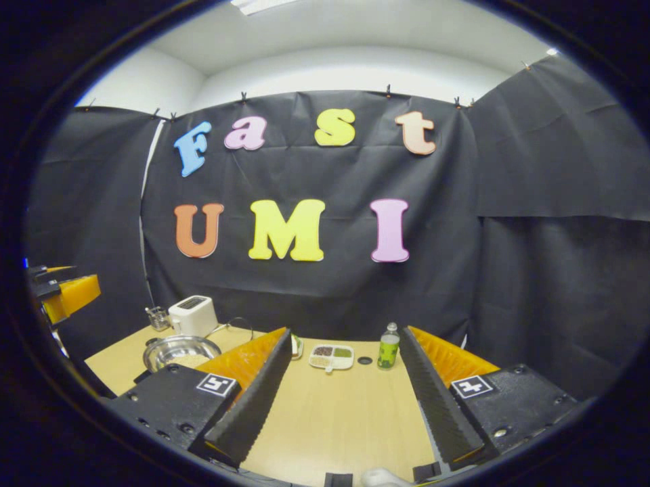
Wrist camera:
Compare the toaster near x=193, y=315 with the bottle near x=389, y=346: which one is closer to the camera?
the bottle
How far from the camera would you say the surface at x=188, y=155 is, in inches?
36.3 inches
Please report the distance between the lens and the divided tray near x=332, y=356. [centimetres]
68.2 centimetres
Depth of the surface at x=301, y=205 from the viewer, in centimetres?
98.2 centimetres
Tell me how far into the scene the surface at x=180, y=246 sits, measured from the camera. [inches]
36.9 inches
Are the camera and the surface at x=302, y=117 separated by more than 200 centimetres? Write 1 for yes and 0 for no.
0
